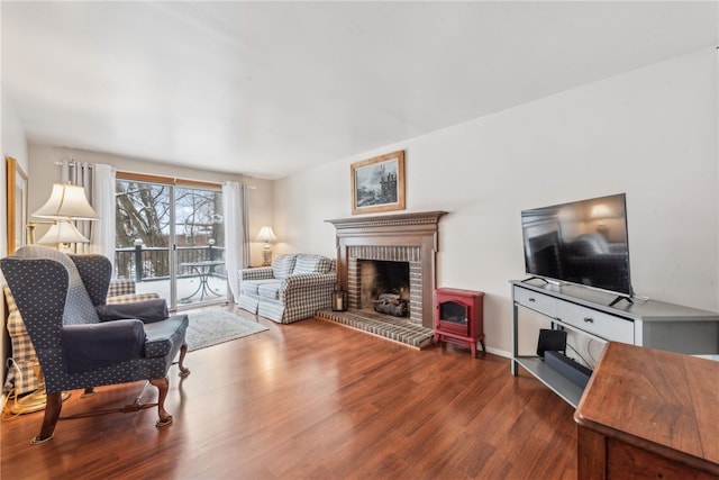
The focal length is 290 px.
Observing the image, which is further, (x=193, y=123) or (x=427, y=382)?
(x=193, y=123)

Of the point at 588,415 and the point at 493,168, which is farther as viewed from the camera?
the point at 493,168

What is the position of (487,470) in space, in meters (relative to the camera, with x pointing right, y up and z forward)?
(0.62, -1.13, 1.42)

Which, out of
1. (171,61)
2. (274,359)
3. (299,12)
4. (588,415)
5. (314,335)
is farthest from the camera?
(314,335)

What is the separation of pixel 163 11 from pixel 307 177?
11.4ft

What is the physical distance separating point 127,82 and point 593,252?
3417 mm

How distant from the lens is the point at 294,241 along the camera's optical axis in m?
5.26

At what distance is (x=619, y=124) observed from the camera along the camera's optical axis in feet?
6.91

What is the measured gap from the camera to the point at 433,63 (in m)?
1.96

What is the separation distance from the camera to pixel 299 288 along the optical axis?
12.9ft

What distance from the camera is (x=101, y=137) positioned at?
10.8ft

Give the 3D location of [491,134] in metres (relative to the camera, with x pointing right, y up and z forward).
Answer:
(1.27, 1.01, 2.78)

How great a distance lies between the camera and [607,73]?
209cm

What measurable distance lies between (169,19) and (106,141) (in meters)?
2.72

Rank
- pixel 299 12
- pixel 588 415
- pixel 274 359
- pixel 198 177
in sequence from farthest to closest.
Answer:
pixel 198 177 > pixel 274 359 > pixel 299 12 > pixel 588 415

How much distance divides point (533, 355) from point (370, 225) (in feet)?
7.37

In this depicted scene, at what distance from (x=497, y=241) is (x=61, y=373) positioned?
10.9ft

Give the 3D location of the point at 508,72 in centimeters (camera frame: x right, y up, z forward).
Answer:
(107, 120, 208)

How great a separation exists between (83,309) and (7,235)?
0.92 meters

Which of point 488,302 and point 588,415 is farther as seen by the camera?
point 488,302

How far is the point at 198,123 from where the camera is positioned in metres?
2.92

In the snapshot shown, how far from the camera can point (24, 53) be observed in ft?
5.94

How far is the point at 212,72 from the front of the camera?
6.71 feet
